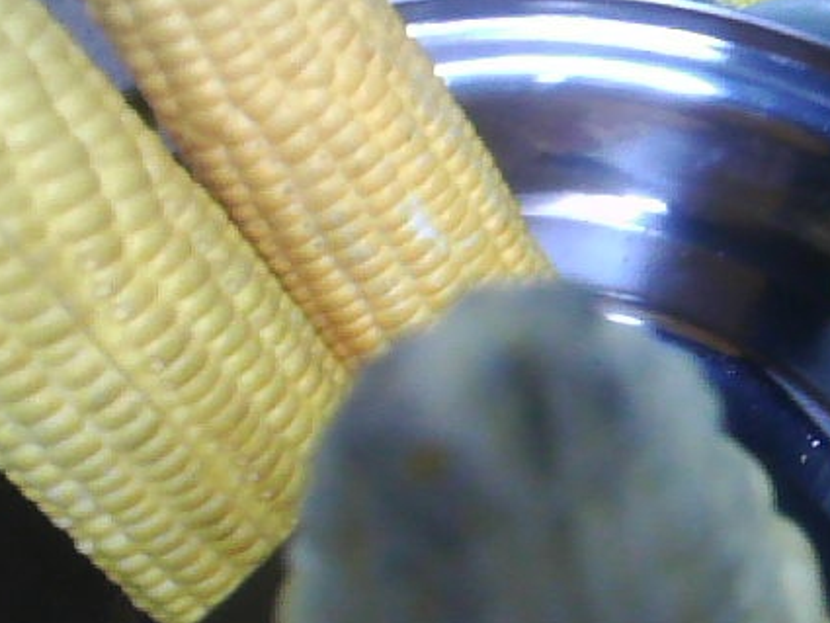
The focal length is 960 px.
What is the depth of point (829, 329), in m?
0.242
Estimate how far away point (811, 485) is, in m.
0.255
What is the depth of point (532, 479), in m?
0.067
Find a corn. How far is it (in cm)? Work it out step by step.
Location: (274, 61)
Opposite edges: (177, 142), (387, 2)
Apparent size = √((387 - 177)² + (142 - 2)²) = 252 px
Real size ≈ 4.4 cm
Depth = focal length · real size / apparent size = 960 · 4.4 / 252 = 16.8 cm
